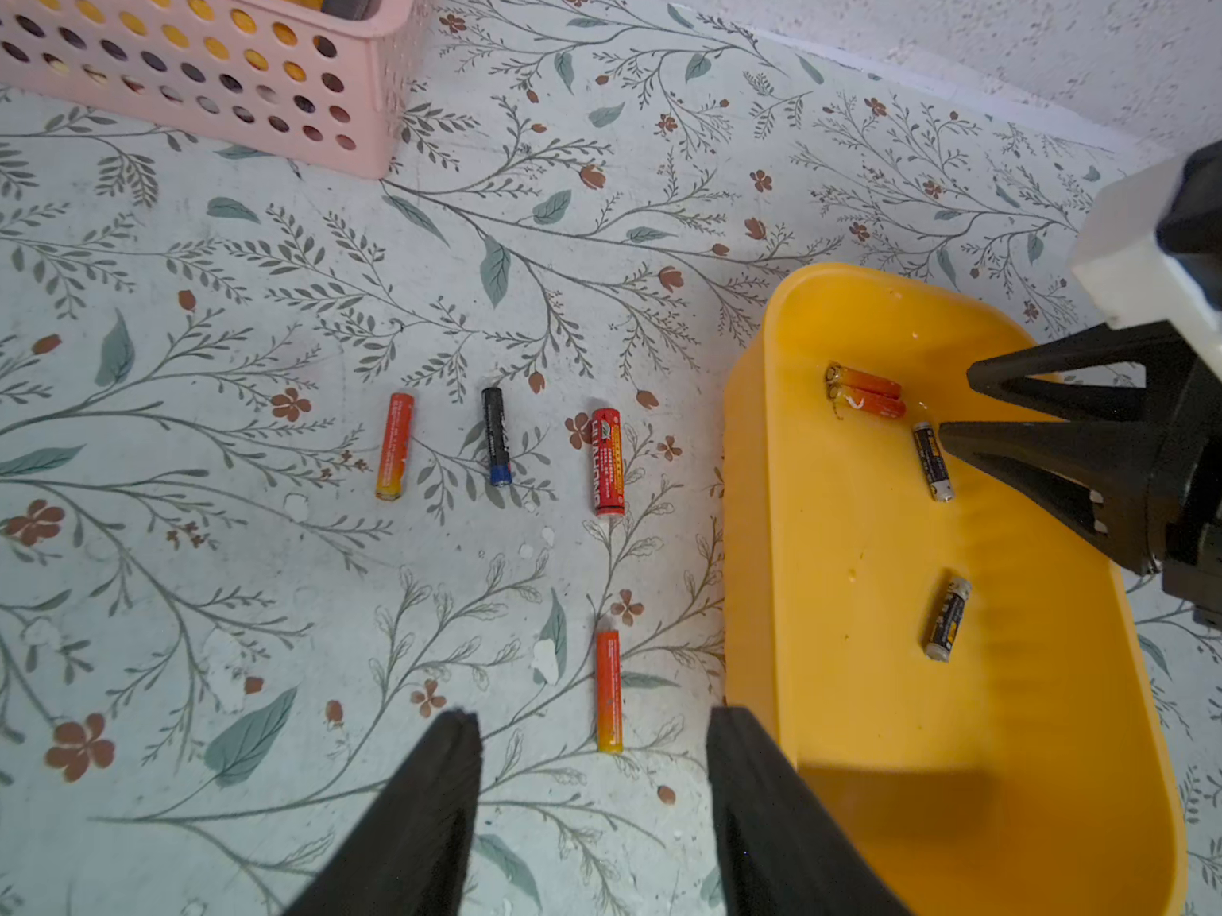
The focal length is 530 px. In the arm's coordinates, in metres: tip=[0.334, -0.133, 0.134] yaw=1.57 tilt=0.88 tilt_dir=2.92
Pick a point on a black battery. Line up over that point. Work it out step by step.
Black battery: pixel (954, 603)
Spot straight below the gripper: (525, 696)
Offset right in the picture ~ 0.207 m
Offset up in the picture ~ 0.036 m
Picture right, in the arm's axes = (cos(yaw), sin(yaw)) = (cos(1.57), sin(1.57)) = (0.001, 1.000)
Picture up, in the arm's axes = (-sin(yaw), cos(yaw)) = (-1.000, 0.001)
Move = offset right * picture right + offset up * picture up = 0.207 * (0.001, 1.000) + 0.036 * (-1.000, 0.001) = (-0.036, 0.207) m
New position = tip + move = (0.334, -0.133) + (-0.036, 0.207) = (0.298, 0.074) m
Length of the move = sqrt((-0.036)**2 + 0.207**2) = 0.210 m
Lined up already (within 0.02 m)? 0.210 >= 0.02, so no
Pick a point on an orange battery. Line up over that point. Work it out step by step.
Orange battery: pixel (398, 424)
Spot straight below the gripper: (525, 696)
Offset right in the picture ~ -0.061 m
Offset up in the picture ~ 0.100 m
Picture right, in the arm's axes = (cos(yaw), sin(yaw)) = (cos(1.57), sin(1.57)) = (0.001, 1.000)
Picture up, in the arm's axes = (-sin(yaw), cos(yaw)) = (-1.000, 0.001)
Move = offset right * picture right + offset up * picture up = -0.061 * (0.001, 1.000) + 0.100 * (-1.000, 0.001) = (-0.100, -0.061) m
New position = tip + move = (0.334, -0.133) + (-0.100, -0.061) = (0.234, -0.194) m
Length of the move = sqrt((-0.100)**2 + (-0.061)**2) = 0.117 m
Lined up already (within 0.02 m)? 0.117 >= 0.02, so no
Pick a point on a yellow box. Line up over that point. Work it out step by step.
Yellow box: pixel (991, 774)
Spot straight below the gripper: (525, 696)
Offset right in the picture ~ 0.215 m
Offset up in the picture ~ -0.034 m
Picture right, in the arm's axes = (cos(yaw), sin(yaw)) = (cos(1.57), sin(1.57)) = (0.001, 1.000)
Picture up, in the arm's axes = (-sin(yaw), cos(yaw)) = (-1.000, 0.001)
Move = offset right * picture right + offset up * picture up = 0.215 * (0.001, 1.000) + (-0.034) * (-1.000, 0.001) = (0.034, 0.215) m
New position = tip + move = (0.334, -0.133) + (0.034, 0.215) = (0.368, 0.082) m
Length of the move = sqrt(0.034**2 + 0.215**2) = 0.218 m
Lined up already (within 0.02 m)? 0.218 >= 0.02, so no
